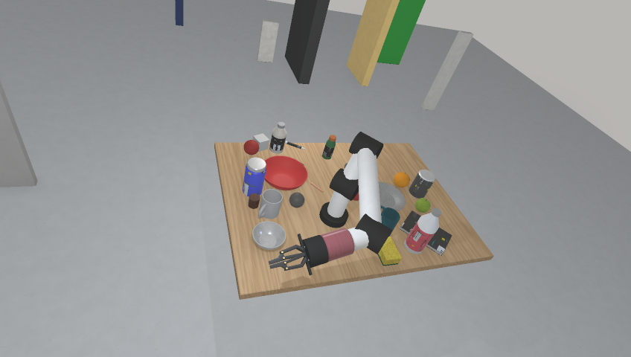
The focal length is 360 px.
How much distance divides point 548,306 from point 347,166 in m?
1.78

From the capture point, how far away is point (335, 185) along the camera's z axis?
1.19 meters

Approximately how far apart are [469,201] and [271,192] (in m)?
1.95

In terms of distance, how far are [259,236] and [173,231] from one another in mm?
908

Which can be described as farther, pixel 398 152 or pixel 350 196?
pixel 398 152

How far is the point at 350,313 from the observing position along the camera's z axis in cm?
177.5

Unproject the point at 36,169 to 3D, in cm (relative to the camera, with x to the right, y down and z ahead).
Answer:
(-153.7, -4.7, 195.8)

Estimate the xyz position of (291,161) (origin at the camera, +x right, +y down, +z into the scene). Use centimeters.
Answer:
(-9.8, -6.8, 144.3)

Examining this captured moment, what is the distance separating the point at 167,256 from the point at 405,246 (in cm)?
116.9

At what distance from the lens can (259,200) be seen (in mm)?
1252

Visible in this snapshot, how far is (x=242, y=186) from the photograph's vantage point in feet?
4.25

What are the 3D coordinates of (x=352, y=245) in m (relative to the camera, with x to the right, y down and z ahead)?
(0.097, 0.176, 0.933)

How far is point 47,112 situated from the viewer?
231.0cm

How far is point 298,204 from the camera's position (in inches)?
50.52

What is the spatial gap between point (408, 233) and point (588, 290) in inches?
69.68

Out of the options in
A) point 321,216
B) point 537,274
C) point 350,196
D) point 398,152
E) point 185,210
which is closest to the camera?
point 350,196

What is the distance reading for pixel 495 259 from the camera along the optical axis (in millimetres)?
2303

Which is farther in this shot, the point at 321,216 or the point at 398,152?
the point at 398,152

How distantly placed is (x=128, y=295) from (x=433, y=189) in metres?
1.44

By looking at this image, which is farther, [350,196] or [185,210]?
[185,210]

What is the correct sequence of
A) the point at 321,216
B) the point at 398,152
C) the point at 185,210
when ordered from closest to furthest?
the point at 321,216 → the point at 398,152 → the point at 185,210

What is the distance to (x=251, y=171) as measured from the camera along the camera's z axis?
1.22 metres

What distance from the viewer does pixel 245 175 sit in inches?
49.29
